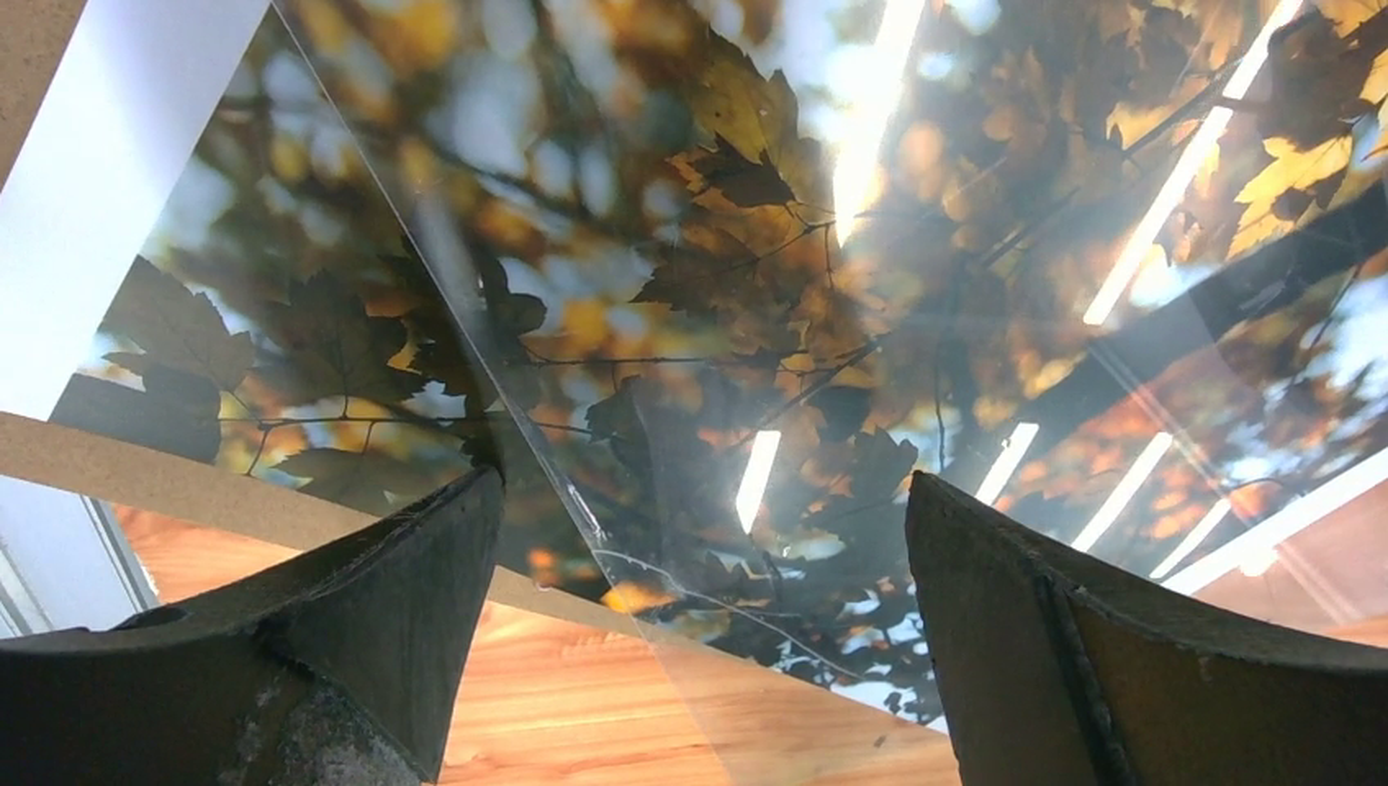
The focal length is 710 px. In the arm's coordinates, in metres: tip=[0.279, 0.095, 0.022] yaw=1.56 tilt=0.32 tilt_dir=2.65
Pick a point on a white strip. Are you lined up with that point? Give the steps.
White strip: pixel (156, 49)
Going straight down, the gripper lands at: (694, 456)
Gap right in the picture ~ -0.074 m
Gap up in the picture ~ 0.083 m
Picture right, in the arm's axes = (cos(yaw), sin(yaw)) = (cos(1.56), sin(1.56)) = (0.011, 1.000)
Picture up, in the arm's axes = (-sin(yaw), cos(yaw)) = (-1.000, 0.011)
Move = gap right * picture right + gap up * picture up = -0.074 * (0.011, 1.000) + 0.083 * (-1.000, 0.011) = (-0.084, -0.073) m
Target = tip + move = (0.279, 0.095) + (-0.084, -0.073) = (0.195, 0.022) m
Distance to move = sqrt((-0.084)**2 + (-0.073)**2) = 0.111 m
Lined up (within 0.02 m)? 0.111 >= 0.02, so no
